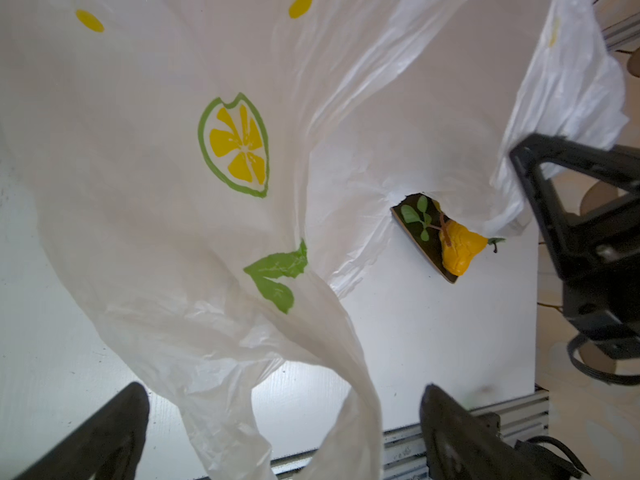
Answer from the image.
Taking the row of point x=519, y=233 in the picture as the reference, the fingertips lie below it.
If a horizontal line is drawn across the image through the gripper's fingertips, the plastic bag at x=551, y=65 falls above it.
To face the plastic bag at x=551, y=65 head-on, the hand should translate 127 millimeters right and 101 millimeters up.
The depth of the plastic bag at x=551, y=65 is 128 millimeters.
